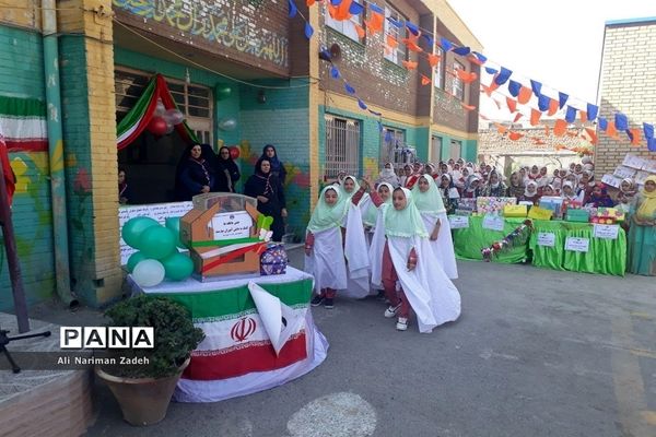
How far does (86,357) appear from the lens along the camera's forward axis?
3152 mm

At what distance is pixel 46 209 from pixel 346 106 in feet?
23.1

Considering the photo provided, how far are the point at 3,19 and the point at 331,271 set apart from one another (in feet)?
14.2

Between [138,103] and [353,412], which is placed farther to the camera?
[138,103]

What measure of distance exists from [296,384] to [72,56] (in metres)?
4.09

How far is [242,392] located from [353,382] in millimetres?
892

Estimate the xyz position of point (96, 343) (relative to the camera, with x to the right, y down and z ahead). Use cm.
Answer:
(-153, 83, 316)

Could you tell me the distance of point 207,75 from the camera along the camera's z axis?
28.3 ft

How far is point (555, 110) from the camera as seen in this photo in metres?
8.30

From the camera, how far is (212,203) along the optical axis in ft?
12.7

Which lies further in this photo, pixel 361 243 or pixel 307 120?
pixel 307 120

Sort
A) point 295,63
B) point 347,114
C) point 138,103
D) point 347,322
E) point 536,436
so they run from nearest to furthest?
point 536,436, point 347,322, point 138,103, point 295,63, point 347,114

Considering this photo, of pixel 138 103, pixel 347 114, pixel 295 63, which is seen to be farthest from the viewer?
pixel 347 114

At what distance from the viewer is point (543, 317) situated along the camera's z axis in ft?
18.5

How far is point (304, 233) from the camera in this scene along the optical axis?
9.52 m

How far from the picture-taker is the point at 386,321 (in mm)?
5418

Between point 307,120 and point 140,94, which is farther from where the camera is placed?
point 307,120

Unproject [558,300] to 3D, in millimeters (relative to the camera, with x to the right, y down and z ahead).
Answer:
(3070, 1101, 6355)

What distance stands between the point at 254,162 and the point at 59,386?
6990 millimetres

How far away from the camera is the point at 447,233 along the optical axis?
6.63 meters

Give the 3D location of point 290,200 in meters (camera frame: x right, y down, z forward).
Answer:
(-0.75, -0.36, 9.52)

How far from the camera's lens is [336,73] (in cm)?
955

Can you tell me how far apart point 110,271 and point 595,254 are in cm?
743
